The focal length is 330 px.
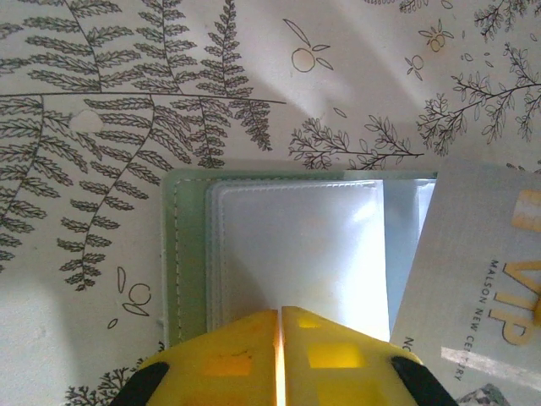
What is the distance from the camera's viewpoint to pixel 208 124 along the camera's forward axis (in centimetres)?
9.6

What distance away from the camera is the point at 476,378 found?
0.096 meters

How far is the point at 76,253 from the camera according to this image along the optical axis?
0.083 m

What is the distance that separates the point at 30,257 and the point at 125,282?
2.3cm

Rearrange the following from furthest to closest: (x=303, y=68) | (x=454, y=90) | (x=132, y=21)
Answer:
(x=454, y=90) > (x=303, y=68) > (x=132, y=21)

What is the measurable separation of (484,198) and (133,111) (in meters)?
0.103

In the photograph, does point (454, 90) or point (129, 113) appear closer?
point (129, 113)

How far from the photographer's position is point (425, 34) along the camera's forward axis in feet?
0.426

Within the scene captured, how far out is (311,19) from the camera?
0.109 m

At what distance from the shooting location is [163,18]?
0.295 ft

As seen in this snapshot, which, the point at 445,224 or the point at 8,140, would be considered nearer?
the point at 8,140

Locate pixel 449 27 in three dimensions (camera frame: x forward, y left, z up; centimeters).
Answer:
(13.5, -7.3, 7.3)

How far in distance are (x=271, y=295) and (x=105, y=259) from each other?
0.048 metres

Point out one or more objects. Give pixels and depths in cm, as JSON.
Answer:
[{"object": "card holder", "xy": [296, 245], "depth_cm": 10.2}, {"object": "credit card", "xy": [478, 271], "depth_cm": 9.7}]

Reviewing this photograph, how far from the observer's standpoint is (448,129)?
13.7 centimetres

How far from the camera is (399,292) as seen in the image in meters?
0.123

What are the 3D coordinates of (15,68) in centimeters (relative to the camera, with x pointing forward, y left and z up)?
(7.7, 6.1, 3.2)
